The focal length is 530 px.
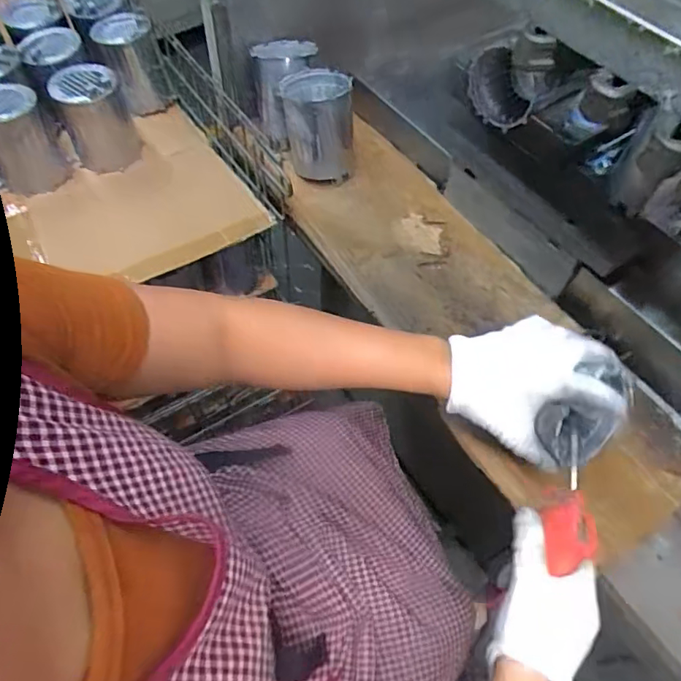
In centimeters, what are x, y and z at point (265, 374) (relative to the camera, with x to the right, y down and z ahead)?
(-6.3, 2.9, 44.3)

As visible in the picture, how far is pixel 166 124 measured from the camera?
0.845 m

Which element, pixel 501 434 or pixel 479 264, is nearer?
pixel 501 434

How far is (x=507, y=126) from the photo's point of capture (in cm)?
64.3

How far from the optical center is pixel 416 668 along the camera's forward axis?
1.833 feet

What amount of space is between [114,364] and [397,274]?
39.5 centimetres

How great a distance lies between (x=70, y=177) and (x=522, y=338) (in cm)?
65.4

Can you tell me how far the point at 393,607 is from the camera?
581mm

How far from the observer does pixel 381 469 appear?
74.9 centimetres

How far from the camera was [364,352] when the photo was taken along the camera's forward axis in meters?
0.467

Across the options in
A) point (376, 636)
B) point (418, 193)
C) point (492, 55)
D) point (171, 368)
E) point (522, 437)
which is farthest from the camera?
point (418, 193)

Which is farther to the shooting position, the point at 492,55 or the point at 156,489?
the point at 492,55

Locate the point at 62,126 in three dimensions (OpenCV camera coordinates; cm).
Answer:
(-42.8, -32.9, 81.1)

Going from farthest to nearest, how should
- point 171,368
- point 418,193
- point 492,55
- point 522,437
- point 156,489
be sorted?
point 418,193, point 492,55, point 522,437, point 171,368, point 156,489

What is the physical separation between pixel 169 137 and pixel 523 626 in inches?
31.68

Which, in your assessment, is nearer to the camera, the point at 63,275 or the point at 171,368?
the point at 63,275

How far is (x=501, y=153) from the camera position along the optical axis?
67.2cm

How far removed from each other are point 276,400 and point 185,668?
0.829m

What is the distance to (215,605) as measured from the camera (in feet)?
0.908

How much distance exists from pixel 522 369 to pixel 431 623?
328 mm

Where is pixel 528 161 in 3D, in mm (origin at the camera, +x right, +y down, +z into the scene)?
(235, -223, 659)

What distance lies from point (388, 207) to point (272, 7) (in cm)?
39.8

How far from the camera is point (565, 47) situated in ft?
1.423
